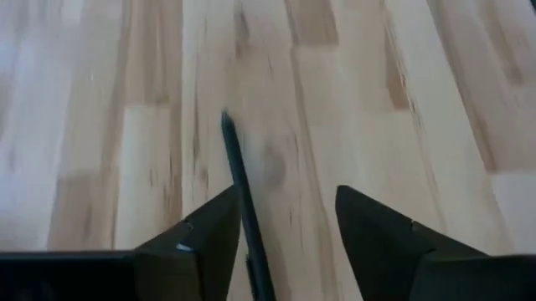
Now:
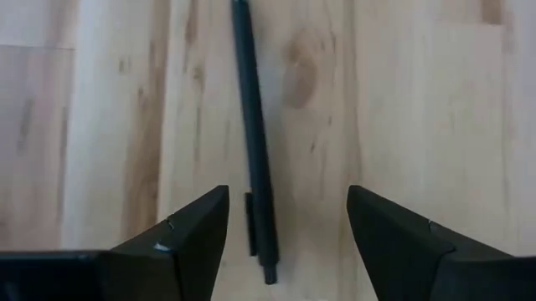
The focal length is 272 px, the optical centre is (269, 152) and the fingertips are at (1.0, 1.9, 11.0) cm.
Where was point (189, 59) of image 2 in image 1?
[196, 166]
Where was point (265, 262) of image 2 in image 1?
out of view
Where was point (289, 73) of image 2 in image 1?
[267, 167]
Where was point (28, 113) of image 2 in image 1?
[89, 214]
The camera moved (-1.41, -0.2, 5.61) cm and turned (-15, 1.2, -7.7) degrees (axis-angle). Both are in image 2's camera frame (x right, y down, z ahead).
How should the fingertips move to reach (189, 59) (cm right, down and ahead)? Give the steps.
Same point in image 1: (196, 166)
Lens distortion: small
With the camera's turn undone = (196, 166) rotated by (15, -1.2, 7.7) degrees = (191, 83)
Parallax in y = 83 − 59 = 24 px
Pixels from centre = 83 − 152 = -69 px
Depth = (focal length × move down − pixels from centre × move ahead) / parallax = (272 × (-0.2) − (-69) × 5.61) / 24 = (-54.4 − (-387.09)) / 24 = 332.69 / 24 = 13.9 cm
Right of the camera = (x − centre x) × depth / focal length = (189 − 269) × 13.9 / 272 = -4.1 cm
Down from the camera = (y − centre y) × depth / focal length = (59 − 152) × 13.9 / 272 = -4.8 cm
From the fingertips = (right, down, depth) − fingertips = (-4.1, -4.8, 13.9) − (1.0, 1.9, 11.0) = (-5.1, -6.7, 2.9) cm
Between the fingers? no
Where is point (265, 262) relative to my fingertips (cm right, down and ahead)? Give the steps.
Same point in image 1: out of view, so can't triangulate
Estimated depth ≈ 12.7 cm
Right of the camera = (x − centre x) × depth / focal length = (265 − 269) × 12.7 / 272 = -0.2 cm
Down from the camera = (y − centre y) × depth / focal length = (262 − 152) × 12.7 / 272 = 5.1 cm
From the fingertips = (right, down, depth) − fingertips = (-0.2, 5.1, 12.7) − (1.0, 1.9, 11.0) = (-1.2, 3.2, 1.7) cm
Between the fingers? no
